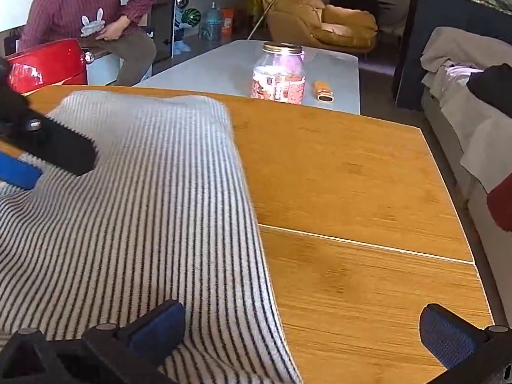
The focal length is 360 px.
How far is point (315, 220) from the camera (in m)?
0.253
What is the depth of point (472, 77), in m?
1.416
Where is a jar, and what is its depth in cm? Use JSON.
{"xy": [279, 72], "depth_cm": 73.4}
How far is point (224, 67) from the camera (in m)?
1.081
